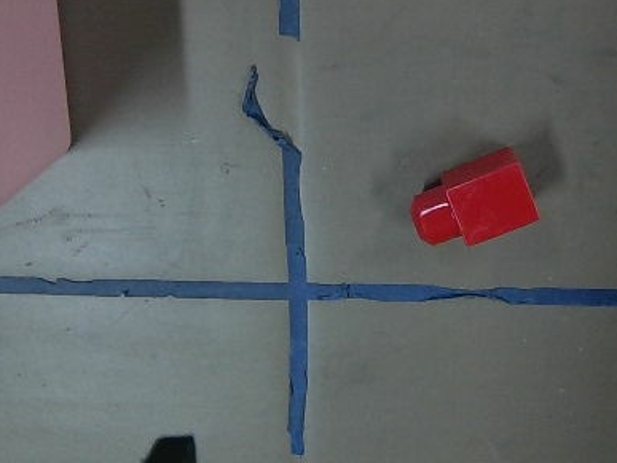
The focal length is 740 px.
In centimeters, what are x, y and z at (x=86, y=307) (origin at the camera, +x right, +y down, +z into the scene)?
(-12.1, 4.1, 42.0)

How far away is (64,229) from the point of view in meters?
0.406

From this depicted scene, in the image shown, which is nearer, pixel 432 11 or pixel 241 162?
pixel 432 11

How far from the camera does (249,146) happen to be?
0.377m

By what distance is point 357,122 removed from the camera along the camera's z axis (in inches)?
14.42

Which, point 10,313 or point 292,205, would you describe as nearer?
point 292,205

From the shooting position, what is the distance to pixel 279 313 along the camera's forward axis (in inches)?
16.04

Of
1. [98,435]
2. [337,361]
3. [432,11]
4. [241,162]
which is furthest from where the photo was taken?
[98,435]

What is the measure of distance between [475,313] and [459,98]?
11.6 centimetres

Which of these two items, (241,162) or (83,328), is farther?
(83,328)

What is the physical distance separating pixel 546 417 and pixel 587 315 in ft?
0.212

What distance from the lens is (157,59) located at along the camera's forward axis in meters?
0.368

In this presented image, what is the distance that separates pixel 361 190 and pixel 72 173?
0.493ft

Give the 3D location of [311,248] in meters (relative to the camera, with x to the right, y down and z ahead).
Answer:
(0.002, 0.009, 0.392)

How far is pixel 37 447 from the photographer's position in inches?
17.96

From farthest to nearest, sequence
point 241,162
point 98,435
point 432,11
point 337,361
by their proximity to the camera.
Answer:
1. point 98,435
2. point 337,361
3. point 241,162
4. point 432,11

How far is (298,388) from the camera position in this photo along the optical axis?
0.422m

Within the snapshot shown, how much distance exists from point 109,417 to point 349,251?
0.174 metres

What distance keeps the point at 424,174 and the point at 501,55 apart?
7.0cm

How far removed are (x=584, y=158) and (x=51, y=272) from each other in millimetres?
287

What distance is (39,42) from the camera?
13.49 inches

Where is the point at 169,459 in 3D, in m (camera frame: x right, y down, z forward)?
(-0.025, 0.041, 0.139)

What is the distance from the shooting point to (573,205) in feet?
1.204
